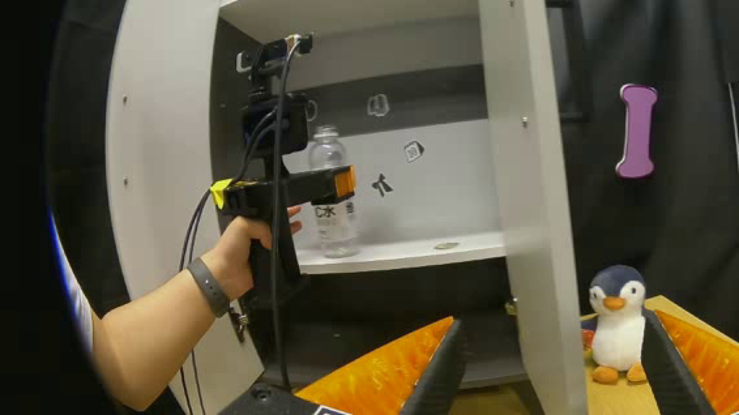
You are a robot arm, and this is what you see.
Q: Could you estimate how far the spot at pixel 473,363 is from the camera? (Unit: mm) A rough figure will do. Answer in JSON.
A: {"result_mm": 540}
Q: What's the straight distance from the spot at pixel 394,205 over to the spot at pixel 652,97? (Unit: mm) A rough figure will do. Answer in JSON.
A: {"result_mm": 740}
Q: What is the distance between the spot at pixel 613,320 and the spot at pixel 473,363, measured point to point? (Unit: mm) A rough figure will do. Answer in JSON.
A: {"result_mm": 243}
Q: I'd like the distance from the camera to the spot at pixel 613,320. (Unit: mm) A rough figure will do. Answer in JSON.
A: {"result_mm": 525}
Q: please estimate depth for the spot at pixel 483,364
(Unit: mm) A rough figure will do. Answer in JSON.
A: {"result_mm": 530}
Q: Check whether the distance from the camera to the spot at pixel 394,205 is below 2000 mm. Answer in JSON.
A: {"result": true}
